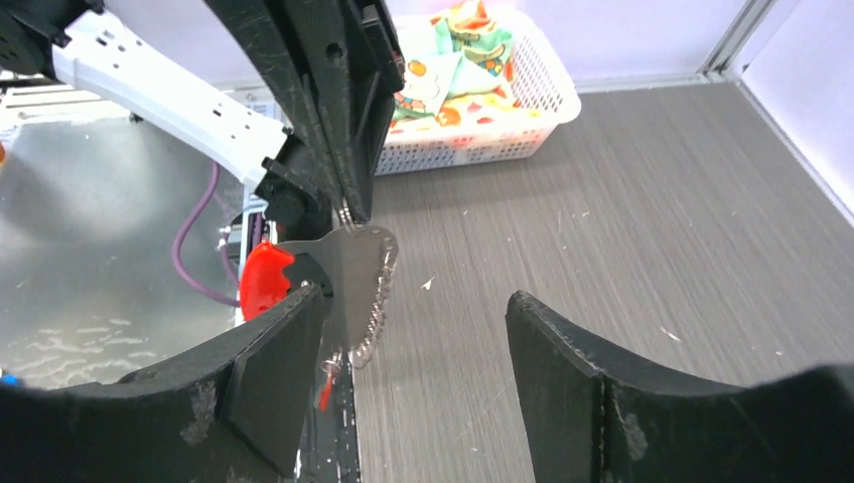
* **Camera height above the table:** 0.480m.
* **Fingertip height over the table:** 0.343m.
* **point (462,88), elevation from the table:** 0.060m.
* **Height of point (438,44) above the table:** 0.095m.
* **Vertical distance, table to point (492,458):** 0.000m.
